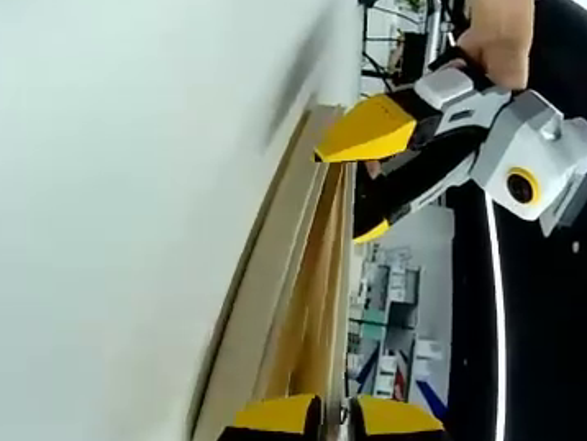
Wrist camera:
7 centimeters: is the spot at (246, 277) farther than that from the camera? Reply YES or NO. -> YES.
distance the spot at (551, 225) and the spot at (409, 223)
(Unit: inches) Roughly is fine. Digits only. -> 127
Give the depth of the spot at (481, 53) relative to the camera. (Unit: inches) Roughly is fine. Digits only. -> 8
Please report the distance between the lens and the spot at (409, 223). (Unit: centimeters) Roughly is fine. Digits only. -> 582
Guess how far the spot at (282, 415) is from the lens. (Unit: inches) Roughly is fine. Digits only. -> 3
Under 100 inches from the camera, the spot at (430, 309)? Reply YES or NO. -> NO.
